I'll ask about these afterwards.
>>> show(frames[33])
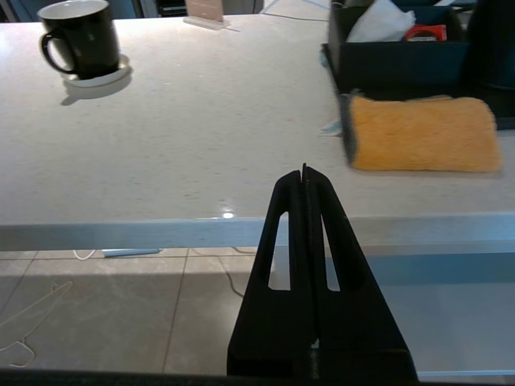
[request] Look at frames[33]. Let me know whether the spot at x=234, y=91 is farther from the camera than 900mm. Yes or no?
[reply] No
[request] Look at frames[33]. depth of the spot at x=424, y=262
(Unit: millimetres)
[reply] ~690mm
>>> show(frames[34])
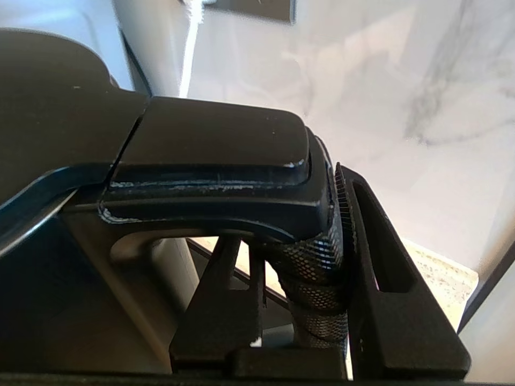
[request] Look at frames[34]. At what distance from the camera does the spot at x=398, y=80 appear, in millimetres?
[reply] ~336mm
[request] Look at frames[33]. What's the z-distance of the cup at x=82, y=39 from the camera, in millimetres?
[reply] ~474mm
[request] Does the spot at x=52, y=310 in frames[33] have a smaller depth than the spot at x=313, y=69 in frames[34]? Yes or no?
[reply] No
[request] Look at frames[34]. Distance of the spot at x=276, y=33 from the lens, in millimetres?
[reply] ~398mm
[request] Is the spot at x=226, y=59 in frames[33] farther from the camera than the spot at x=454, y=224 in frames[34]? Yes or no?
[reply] Yes
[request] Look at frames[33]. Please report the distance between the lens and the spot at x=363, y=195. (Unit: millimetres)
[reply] ~318mm
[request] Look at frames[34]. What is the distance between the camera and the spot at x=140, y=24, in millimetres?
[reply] ~550mm
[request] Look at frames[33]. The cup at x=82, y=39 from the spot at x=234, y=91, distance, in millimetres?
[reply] ~216mm
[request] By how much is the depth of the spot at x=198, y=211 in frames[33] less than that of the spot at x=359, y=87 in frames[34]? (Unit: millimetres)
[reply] 53mm
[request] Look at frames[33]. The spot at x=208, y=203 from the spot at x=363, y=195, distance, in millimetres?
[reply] ~145mm
